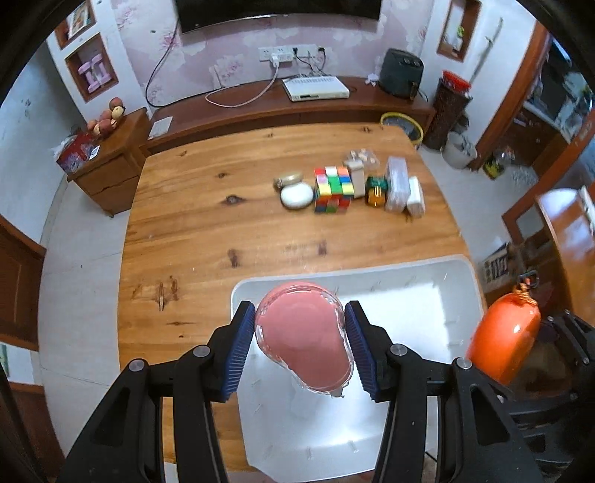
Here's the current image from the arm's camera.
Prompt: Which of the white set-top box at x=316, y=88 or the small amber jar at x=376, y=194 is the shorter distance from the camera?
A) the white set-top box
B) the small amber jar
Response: B

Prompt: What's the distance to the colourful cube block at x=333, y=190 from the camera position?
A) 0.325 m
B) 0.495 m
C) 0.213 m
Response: A

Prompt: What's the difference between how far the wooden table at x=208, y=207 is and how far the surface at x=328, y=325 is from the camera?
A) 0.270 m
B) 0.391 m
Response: A

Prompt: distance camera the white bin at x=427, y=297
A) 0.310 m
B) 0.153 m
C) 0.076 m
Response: A

